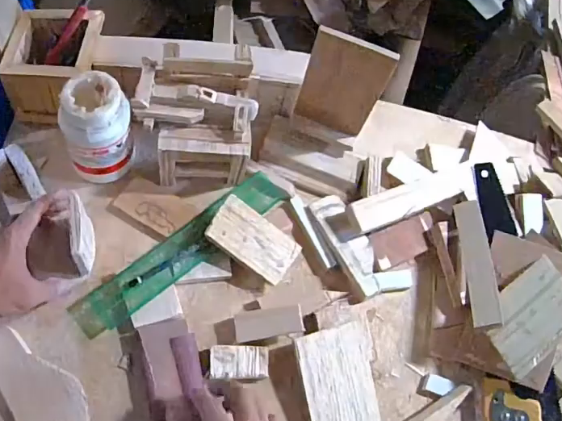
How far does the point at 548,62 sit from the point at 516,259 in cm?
48.9

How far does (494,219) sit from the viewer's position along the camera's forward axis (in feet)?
1.957

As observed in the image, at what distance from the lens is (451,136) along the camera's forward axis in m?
0.708

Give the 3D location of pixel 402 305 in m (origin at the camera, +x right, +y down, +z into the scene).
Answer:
(0.150, 0.110, 0.580)

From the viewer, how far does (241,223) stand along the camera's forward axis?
541mm

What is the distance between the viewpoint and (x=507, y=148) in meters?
0.719

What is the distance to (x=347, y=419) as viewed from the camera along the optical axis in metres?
0.494

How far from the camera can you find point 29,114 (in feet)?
1.851

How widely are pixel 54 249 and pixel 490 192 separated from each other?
546mm

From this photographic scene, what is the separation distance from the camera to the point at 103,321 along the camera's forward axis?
0.491 m

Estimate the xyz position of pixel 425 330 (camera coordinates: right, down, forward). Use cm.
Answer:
(18.0, 14.0, 57.2)

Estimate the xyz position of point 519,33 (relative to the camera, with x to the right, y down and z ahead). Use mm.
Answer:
(556, -385, 973)

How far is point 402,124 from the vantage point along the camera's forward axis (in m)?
0.697

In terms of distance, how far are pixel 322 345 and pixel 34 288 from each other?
301 millimetres

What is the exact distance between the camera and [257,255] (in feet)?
1.772
